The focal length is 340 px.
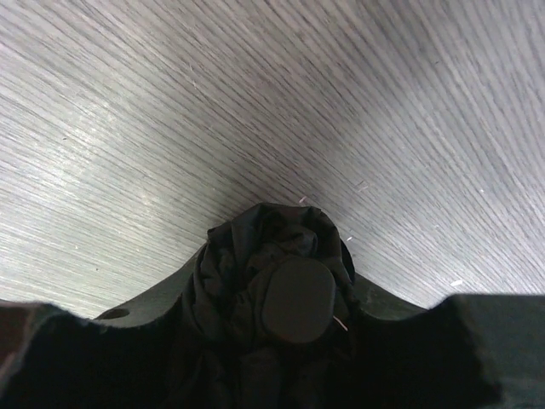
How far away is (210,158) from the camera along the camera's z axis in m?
0.11

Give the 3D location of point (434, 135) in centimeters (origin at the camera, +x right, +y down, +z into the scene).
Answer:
(5.0, -2.2, 10.2)

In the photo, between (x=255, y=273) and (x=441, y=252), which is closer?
(x=255, y=273)

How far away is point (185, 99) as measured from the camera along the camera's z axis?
0.09 metres

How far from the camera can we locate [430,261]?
0.525 ft

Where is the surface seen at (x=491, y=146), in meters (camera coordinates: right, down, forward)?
(0.070, -0.019, 0.106)

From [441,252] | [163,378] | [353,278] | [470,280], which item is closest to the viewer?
[163,378]

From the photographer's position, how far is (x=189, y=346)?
7.8 centimetres

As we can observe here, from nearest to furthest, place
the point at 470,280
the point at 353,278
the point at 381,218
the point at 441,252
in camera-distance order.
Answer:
the point at 353,278 → the point at 381,218 → the point at 441,252 → the point at 470,280

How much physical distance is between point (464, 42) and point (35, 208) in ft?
0.50

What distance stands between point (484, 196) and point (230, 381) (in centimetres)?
11.0

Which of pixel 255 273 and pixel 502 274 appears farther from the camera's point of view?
pixel 502 274

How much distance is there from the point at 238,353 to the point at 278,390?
0.041 feet

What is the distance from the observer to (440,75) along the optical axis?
3.44 inches

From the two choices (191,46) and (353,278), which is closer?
(191,46)

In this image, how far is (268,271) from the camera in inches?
3.30

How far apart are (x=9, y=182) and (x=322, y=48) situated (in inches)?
4.51

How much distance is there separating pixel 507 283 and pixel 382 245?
8.6cm

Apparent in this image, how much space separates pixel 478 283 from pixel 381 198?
3.86 inches

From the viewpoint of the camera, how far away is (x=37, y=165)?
0.362 ft

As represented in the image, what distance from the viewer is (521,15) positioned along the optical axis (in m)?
0.08

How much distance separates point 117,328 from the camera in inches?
1.92

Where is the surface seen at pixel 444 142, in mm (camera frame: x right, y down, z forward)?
(54, -20, 105)
